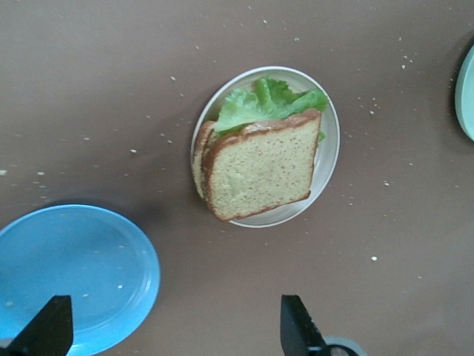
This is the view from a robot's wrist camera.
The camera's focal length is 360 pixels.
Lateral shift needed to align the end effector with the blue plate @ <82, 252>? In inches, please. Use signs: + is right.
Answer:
-5.0
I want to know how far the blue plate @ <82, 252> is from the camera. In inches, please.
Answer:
16.0
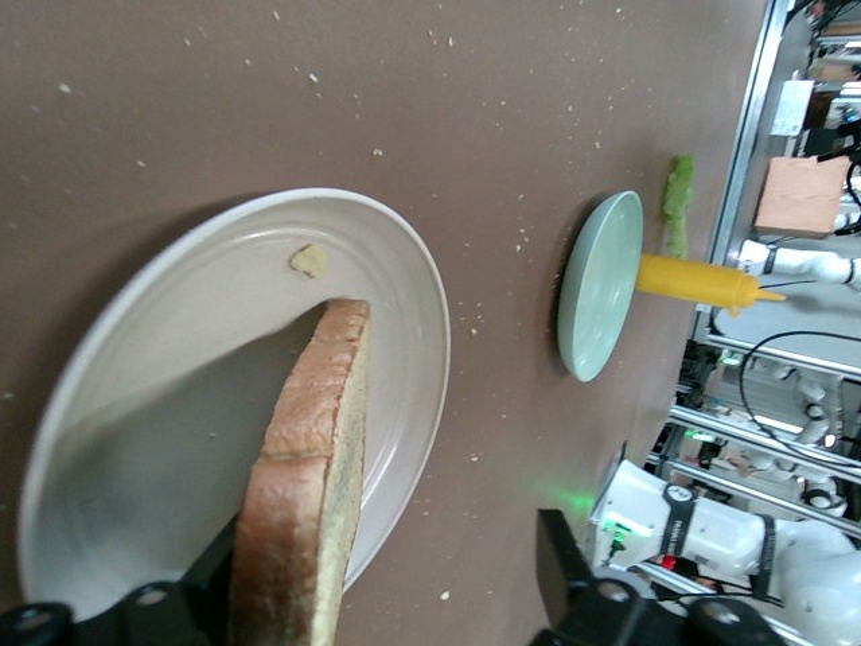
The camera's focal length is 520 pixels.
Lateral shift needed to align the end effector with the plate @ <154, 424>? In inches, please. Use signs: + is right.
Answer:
-3.3
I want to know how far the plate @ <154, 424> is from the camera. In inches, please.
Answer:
6.9
